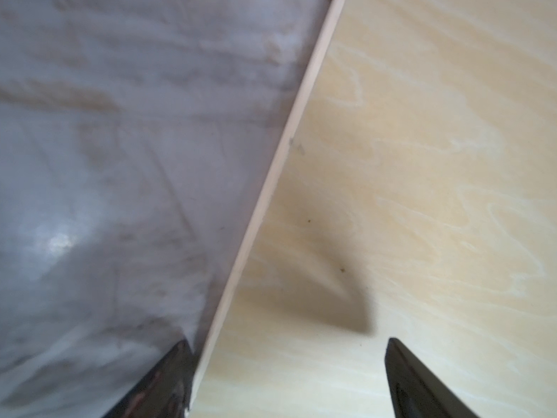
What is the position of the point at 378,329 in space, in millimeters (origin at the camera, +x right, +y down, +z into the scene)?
(51, 58, 117)

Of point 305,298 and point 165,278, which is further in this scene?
point 305,298

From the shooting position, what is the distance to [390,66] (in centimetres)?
8.9

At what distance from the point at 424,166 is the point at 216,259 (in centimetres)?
9.3

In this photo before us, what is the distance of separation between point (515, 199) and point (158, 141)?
151mm

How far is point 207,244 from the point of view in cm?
8.7

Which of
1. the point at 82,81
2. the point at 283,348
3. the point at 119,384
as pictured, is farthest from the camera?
the point at 283,348

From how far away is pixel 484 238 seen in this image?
10.6 centimetres

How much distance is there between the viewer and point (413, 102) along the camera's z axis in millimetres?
94

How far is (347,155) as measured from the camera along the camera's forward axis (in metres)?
0.094

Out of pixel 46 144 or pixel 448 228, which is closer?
pixel 46 144

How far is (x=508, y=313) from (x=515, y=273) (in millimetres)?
21

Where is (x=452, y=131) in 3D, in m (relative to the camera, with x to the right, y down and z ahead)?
(0.074, -0.030, 0.098)

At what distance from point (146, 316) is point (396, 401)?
9.2 cm

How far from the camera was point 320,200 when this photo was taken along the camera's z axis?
97 mm

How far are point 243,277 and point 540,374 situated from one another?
17.6 centimetres

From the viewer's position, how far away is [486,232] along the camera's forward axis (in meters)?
0.106

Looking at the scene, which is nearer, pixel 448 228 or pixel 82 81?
pixel 82 81

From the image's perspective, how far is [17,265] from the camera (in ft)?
0.227

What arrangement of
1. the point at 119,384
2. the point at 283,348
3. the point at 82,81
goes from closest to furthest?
the point at 82,81, the point at 119,384, the point at 283,348

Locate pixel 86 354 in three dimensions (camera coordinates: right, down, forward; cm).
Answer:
(-6.4, 4.5, 8.1)

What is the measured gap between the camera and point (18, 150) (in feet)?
0.211

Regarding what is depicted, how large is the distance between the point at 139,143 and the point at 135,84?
0.049 ft
